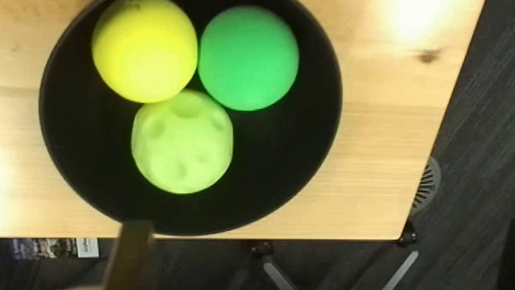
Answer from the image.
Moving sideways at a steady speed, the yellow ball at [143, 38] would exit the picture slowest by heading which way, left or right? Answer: Right
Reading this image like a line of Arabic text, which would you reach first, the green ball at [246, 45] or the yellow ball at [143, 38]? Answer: The green ball
